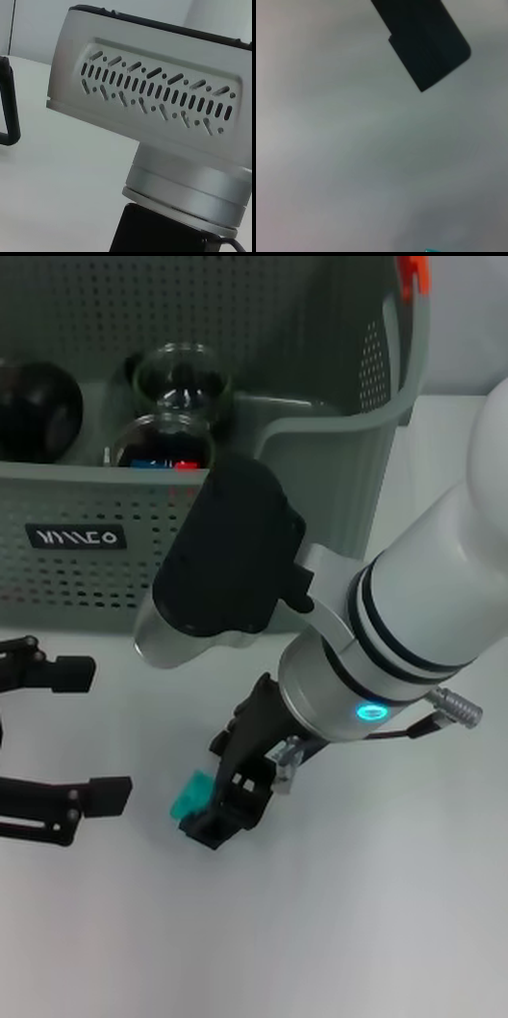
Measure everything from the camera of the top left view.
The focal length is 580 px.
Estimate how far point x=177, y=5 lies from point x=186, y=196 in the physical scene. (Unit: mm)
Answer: 683 millimetres.
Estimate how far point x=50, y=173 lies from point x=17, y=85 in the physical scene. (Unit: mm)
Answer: 261 millimetres.
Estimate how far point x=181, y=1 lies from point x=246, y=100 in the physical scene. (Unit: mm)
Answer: 692 millimetres.
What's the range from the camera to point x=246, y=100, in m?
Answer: 0.238 metres.
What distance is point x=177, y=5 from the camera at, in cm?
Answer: 90.7 centimetres.
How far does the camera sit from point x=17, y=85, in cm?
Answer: 83.1 centimetres.
